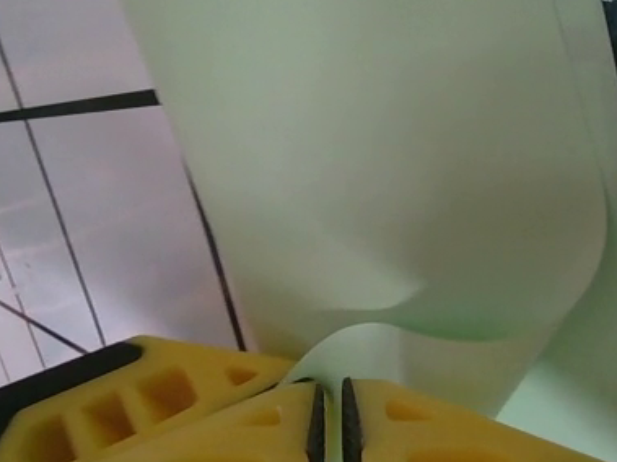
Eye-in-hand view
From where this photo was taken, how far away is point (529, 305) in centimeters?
9.3 centimeters

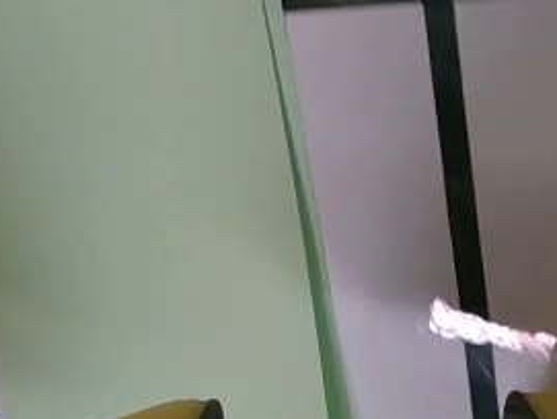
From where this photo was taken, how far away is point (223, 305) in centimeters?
13.2 centimeters

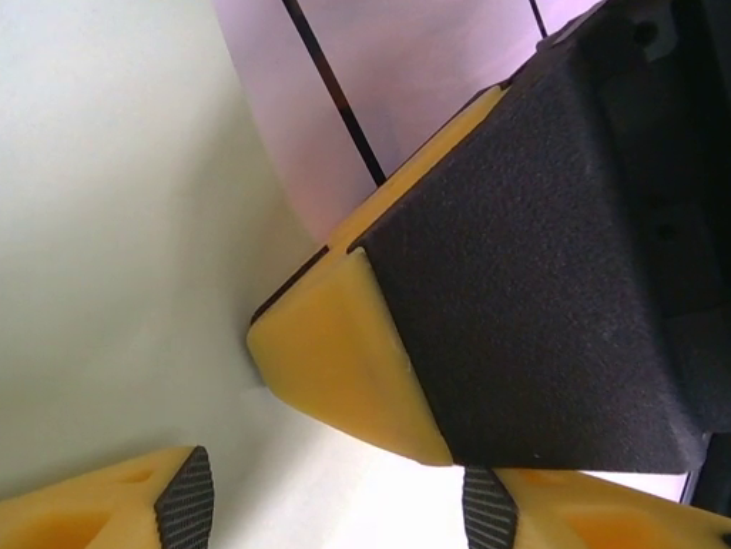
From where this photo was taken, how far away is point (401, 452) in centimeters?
8.7 centimeters

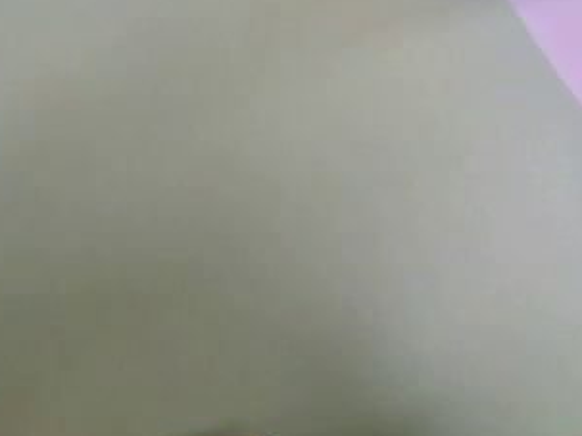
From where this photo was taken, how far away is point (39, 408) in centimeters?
8.7 centimeters

